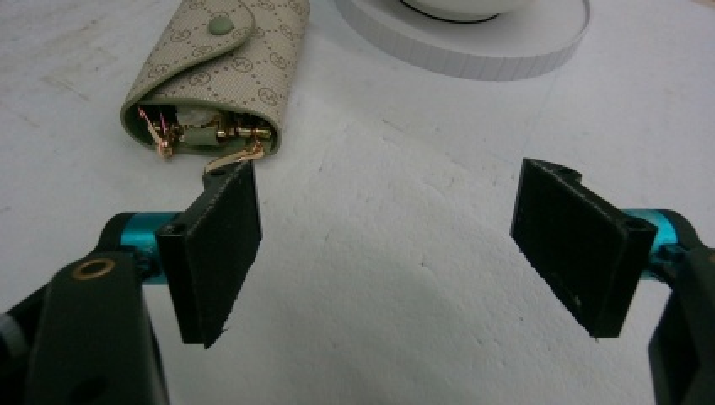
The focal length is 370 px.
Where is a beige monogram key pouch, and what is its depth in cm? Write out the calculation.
Location: (206, 98)
Edges: (148, 58), (286, 90)
Size in the image = √((286 - 148)² + (90 - 58)²) = 142 px
True size ≈ 5.5 cm
Distance = focal length · true size / size in the image = 370 · 5.5 / 142 = 14.3 cm
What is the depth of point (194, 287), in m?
0.069
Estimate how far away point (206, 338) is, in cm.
7.3
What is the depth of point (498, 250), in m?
0.144
